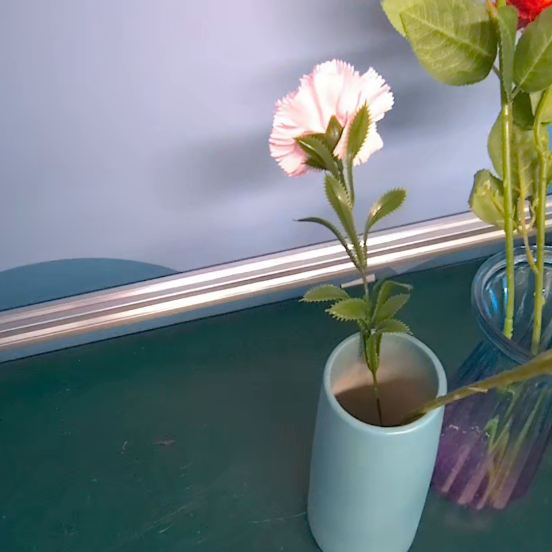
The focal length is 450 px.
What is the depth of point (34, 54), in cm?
35.8
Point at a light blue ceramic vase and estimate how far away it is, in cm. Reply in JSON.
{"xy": [374, 445], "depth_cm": 27.7}
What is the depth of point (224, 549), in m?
0.41
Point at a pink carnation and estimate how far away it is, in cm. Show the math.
Position in the image: (327, 112)
Opposite edges: (272, 125), (392, 104)
Size in pixels = sqrt((392 - 272)**2 + (125 - 104)**2) = 122 px
True size ~ 7.1 cm
Depth = focal length * true size / size in pixels = 450 * 7.1 / 122 = 26.2 cm
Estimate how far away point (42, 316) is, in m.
0.49
